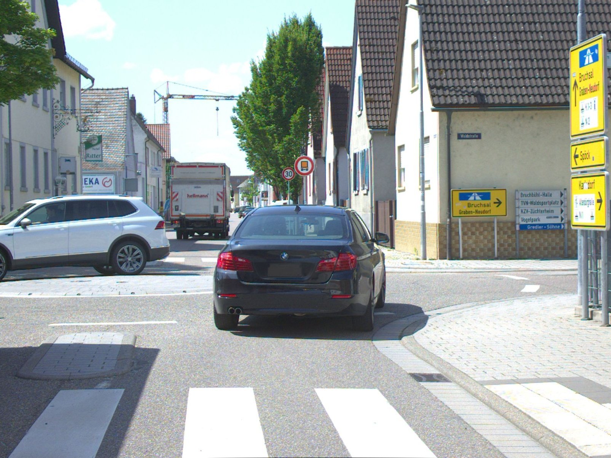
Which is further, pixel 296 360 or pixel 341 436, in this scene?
pixel 296 360

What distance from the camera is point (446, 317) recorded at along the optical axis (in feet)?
55.4

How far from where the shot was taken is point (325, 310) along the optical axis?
14.2m

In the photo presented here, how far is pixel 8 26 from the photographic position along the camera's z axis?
1154 inches

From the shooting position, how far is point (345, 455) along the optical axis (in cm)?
791

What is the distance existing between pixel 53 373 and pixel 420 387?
3.22 metres

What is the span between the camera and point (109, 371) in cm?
1149

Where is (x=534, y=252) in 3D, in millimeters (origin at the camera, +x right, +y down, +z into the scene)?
(5714, 581, 32551)

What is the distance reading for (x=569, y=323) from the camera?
51.4 ft

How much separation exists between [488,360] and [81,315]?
6.96m

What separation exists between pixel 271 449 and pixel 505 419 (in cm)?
212

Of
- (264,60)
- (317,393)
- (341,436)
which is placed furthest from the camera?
(264,60)

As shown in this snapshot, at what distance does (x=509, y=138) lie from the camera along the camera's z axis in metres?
32.6

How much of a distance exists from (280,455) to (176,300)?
11660 millimetres

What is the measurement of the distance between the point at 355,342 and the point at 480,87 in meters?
19.3

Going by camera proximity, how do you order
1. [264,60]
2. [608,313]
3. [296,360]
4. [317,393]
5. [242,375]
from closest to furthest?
[317,393], [242,375], [296,360], [608,313], [264,60]

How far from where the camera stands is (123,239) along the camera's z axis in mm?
26240

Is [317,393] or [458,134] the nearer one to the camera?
[317,393]

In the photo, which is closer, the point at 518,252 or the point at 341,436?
the point at 341,436

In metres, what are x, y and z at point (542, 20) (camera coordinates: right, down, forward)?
(6.21, -5.43, 34.25)

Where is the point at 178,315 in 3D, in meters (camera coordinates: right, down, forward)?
(-1.69, 1.14, 17.50)

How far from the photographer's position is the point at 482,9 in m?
34.5

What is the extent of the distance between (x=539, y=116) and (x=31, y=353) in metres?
21.4
